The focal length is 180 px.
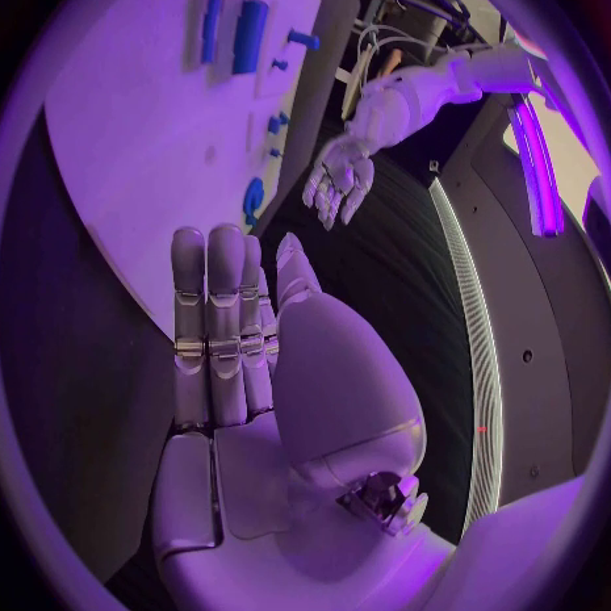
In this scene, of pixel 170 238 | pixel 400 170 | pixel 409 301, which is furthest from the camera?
pixel 400 170

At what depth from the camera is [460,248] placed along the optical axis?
173.2 centimetres

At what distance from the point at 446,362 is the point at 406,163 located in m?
2.644

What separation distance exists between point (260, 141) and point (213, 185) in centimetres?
12.3

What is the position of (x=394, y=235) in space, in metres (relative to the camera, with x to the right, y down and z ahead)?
(0.751, -0.466, 1.327)

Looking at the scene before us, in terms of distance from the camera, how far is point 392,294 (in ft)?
3.421

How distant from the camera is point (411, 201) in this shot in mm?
1867

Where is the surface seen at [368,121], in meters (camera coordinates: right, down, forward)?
(0.114, -0.264, 0.239)

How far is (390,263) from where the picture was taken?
1.155 m

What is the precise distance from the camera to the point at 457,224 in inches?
72.48

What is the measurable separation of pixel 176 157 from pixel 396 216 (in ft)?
5.865

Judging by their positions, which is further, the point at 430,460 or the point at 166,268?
the point at 430,460

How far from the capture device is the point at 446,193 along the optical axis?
2.108 meters

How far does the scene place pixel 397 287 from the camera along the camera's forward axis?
1.093 m

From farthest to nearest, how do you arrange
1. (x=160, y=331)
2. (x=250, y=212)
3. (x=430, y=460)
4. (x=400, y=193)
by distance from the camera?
(x=400, y=193) → (x=430, y=460) → (x=250, y=212) → (x=160, y=331)

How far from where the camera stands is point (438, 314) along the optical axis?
1.211 metres

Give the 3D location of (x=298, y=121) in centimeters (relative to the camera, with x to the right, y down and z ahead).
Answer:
(-1.7, -40.2, 38.1)

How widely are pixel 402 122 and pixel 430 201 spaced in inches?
118.97

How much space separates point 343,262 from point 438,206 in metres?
2.609

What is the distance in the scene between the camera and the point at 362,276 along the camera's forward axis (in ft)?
3.236

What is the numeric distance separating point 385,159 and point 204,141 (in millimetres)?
2833

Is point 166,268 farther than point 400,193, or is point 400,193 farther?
point 400,193

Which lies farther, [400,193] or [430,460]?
[400,193]
